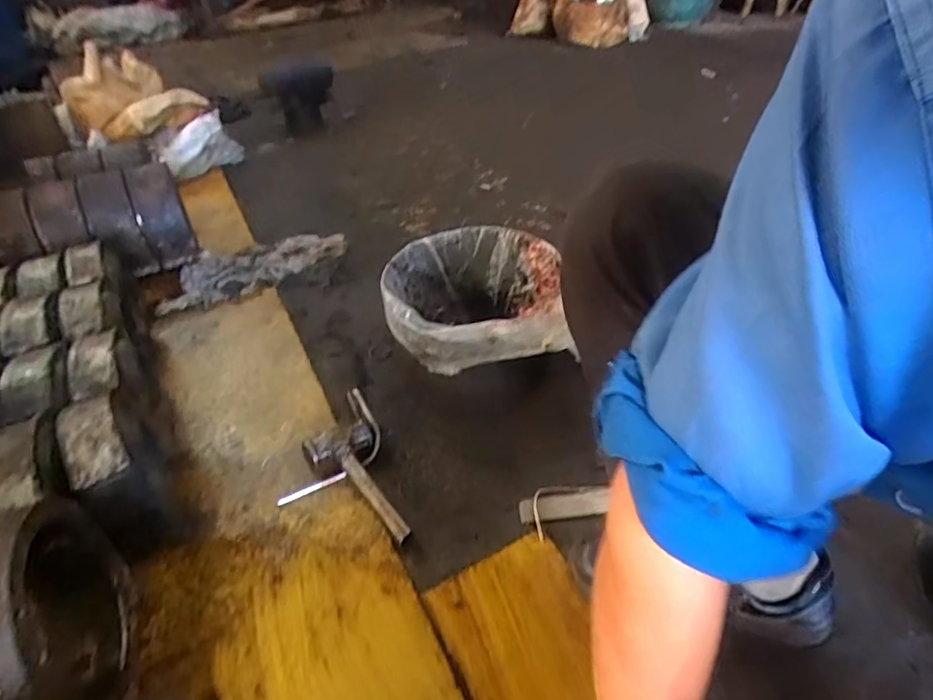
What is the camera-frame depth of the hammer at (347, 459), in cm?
75.8
